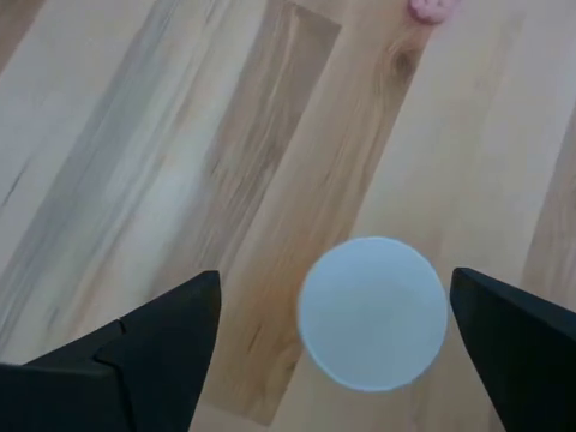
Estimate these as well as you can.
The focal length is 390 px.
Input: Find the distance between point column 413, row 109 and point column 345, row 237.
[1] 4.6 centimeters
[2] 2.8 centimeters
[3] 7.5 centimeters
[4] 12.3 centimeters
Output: 3
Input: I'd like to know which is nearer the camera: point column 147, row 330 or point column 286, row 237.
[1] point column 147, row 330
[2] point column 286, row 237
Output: 1
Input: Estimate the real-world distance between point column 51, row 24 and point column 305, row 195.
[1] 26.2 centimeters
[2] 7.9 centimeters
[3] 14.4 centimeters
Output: 3
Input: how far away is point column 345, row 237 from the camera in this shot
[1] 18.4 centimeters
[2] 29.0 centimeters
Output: 1
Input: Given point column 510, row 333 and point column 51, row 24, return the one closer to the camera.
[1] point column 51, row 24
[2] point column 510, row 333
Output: 2
